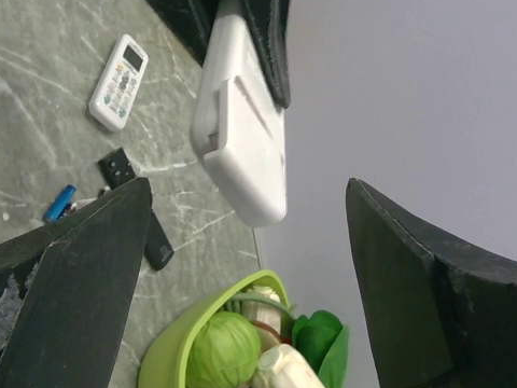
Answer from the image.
Operator: Rotating the picture 90 degrees counterclockwise, which would sit farther left, the black remote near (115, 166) or the remote control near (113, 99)?
Robot: The remote control.
Operator: Would cropping away the right half of the photo leave the remote control in it?
Robot: Yes.
Operator: Which side of the photo is the black remote on, right or left?
Robot: Left.
